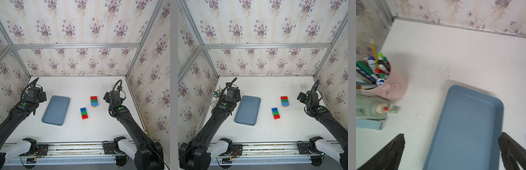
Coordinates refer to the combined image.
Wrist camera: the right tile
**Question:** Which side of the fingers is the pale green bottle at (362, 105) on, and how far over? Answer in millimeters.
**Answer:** 224 mm to the left.

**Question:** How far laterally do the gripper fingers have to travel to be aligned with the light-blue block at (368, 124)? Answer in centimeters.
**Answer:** 23.6 cm to the left.

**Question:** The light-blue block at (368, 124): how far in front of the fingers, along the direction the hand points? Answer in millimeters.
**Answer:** 128 mm.

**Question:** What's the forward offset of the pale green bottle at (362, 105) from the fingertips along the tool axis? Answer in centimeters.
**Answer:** 12.6 cm.

